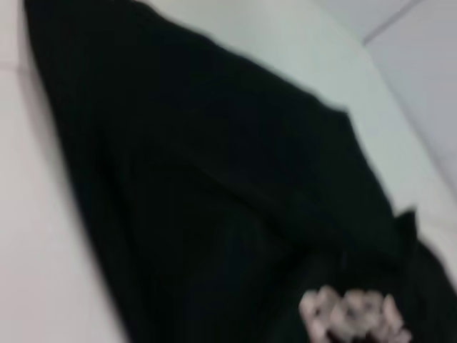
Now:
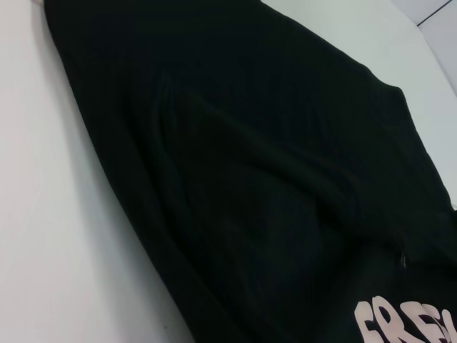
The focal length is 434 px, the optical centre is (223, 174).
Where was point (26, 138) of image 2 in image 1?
[23, 191]
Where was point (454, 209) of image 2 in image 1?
[396, 215]
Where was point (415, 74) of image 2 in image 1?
[360, 89]
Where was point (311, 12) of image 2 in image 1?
[262, 41]
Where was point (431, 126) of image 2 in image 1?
[374, 137]
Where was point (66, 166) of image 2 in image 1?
[56, 212]
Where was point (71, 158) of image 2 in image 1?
[60, 204]
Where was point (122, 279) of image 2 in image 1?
[108, 301]
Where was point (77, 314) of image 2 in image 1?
[74, 332]
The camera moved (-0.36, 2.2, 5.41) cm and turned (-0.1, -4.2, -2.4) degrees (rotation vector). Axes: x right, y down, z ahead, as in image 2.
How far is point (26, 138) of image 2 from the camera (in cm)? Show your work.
Match in image 1: (23, 191)
Lens distortion: small
With the camera's turn undone = (23, 191) rotated by (0.1, 4.2, 2.4) degrees = (60, 182)
Shift in y = 182 − 138 = 44 px
Pixels from centre = 182 − 174 = 8 px
Depth = (focal length × move down − pixels from centre × move ahead) / shift = (434 × 2.2 − 8 × 5.41) / 44 = (954.8 − 43.28) / 44 = 911.52 / 44 = 20.7 cm
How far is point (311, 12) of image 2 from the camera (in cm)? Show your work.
Match in image 1: (262, 41)
Lens distortion: small
With the camera's turn undone = (262, 41) rotated by (0.1, 4.2, 2.4) degrees = (300, 41)
Shift in y = 41 − 12 = 29 px
Pixels from centre = 41 − 174 = -133 px
Depth = (focal length × move down − pixels from centre × move ahead) / shift = (434 × 2.2 − (-133) × 5.41) / 29 = (954.8 − (-719.53)) / 29 = 1674.33 / 29 = 57.7 cm
